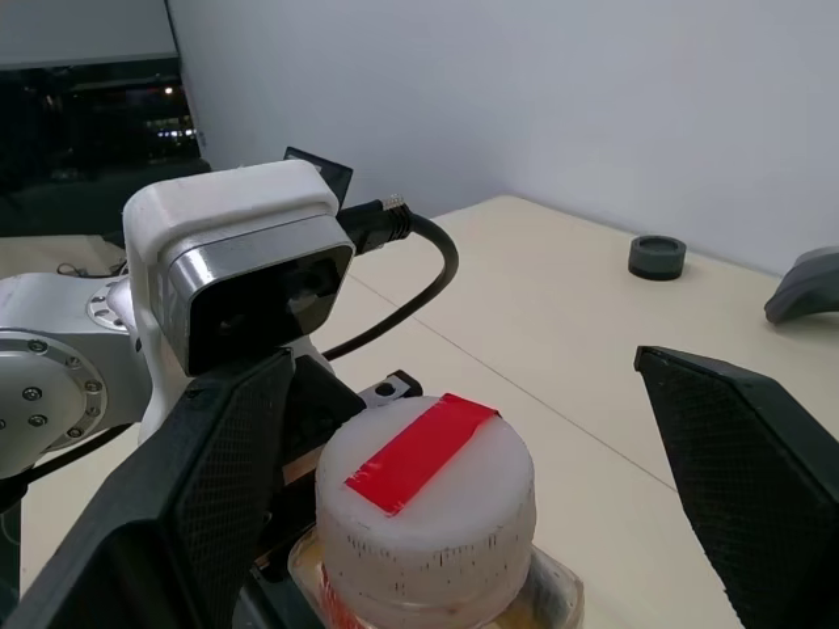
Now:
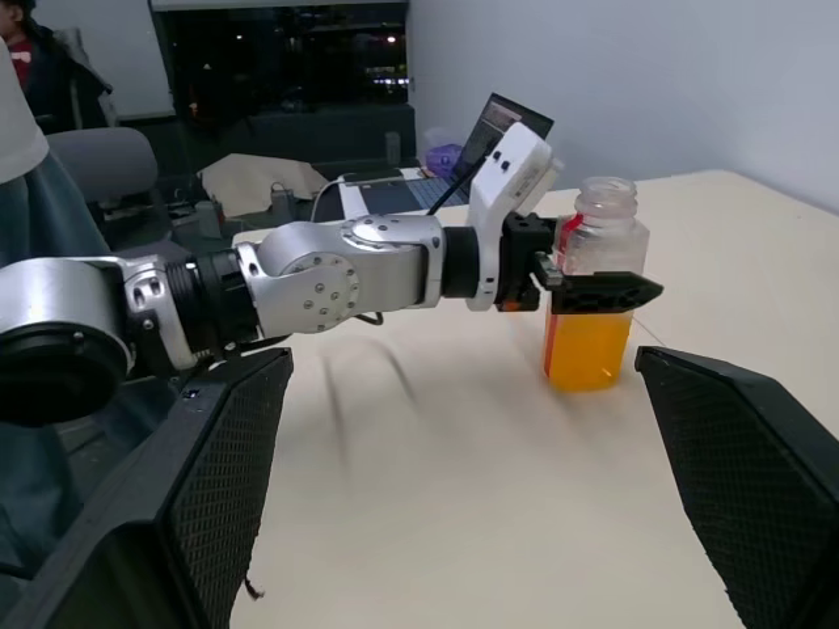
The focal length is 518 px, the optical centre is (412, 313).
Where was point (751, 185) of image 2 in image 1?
[530, 205]
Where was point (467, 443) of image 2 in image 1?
hidden
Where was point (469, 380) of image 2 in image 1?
hidden
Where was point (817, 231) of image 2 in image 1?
[586, 238]
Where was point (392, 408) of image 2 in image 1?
hidden
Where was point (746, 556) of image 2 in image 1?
on the gripper
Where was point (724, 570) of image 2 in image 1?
on the gripper
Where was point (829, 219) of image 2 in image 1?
[592, 226]
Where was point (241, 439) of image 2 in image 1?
on the gripper
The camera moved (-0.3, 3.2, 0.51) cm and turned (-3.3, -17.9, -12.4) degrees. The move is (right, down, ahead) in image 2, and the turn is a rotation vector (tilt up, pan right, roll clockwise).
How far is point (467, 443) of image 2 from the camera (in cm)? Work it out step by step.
Match in image 1: hidden, so can't triangulate
Depth by eye ≈ 35.9 cm
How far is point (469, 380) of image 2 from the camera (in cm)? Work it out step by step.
Match in image 1: hidden, so can't triangulate
Depth by eye ≈ 41.3 cm
